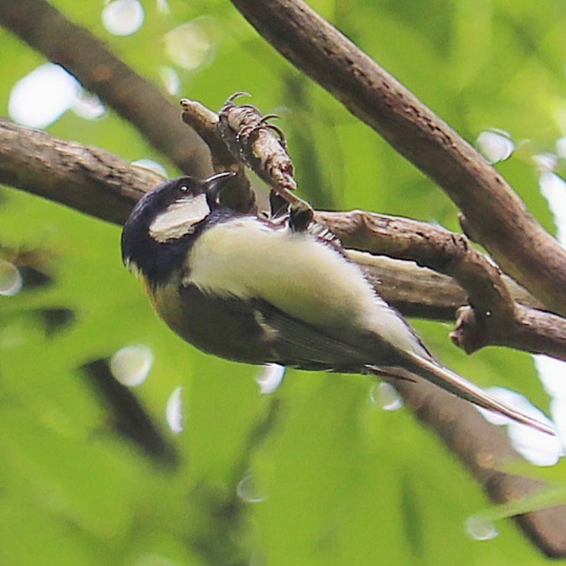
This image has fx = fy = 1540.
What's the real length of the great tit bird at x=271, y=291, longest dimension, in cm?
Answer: about 13 cm
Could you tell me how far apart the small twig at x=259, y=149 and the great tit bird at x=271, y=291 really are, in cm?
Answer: about 6 cm
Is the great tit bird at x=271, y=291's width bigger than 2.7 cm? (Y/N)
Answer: Y
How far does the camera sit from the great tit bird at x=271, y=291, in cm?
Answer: about 43 cm
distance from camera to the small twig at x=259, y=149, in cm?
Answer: about 39 cm
